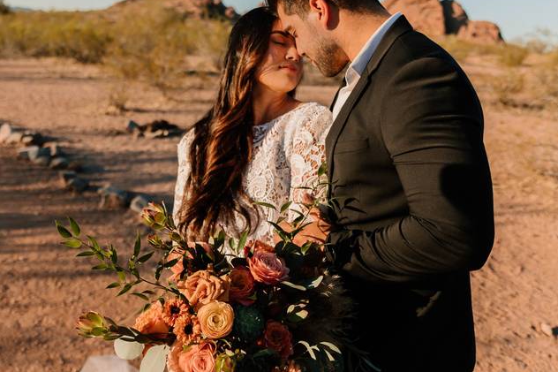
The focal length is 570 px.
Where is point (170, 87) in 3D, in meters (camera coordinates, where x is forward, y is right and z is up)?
(13.65, -2.62, 2.40)

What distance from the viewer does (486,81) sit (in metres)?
17.4

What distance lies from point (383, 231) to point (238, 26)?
1076mm

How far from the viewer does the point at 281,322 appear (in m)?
1.42

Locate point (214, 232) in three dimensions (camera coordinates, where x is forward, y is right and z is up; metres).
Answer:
(2.10, -0.24, -0.17)

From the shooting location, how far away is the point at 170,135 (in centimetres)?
1006

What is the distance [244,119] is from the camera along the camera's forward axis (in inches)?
87.8

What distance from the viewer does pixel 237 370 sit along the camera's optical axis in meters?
1.34

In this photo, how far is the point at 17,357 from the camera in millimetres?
3850

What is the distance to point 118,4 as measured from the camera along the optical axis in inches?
2996

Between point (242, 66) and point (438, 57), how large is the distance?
0.95 meters

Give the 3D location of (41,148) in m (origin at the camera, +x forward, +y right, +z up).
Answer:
(8.08, -3.43, 0.53)

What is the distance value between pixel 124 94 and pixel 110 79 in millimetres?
1985

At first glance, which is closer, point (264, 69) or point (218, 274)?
point (218, 274)

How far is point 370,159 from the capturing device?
145cm

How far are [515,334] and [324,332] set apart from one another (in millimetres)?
3638

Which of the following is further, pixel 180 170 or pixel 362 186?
pixel 180 170

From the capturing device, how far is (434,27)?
64.3 m

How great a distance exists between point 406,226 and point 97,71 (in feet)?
66.0

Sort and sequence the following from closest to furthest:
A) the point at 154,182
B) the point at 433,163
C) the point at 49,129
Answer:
1. the point at 433,163
2. the point at 154,182
3. the point at 49,129

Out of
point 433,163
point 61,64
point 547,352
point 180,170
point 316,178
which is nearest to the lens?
point 433,163

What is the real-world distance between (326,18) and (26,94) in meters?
13.8

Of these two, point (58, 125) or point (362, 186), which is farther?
point (58, 125)
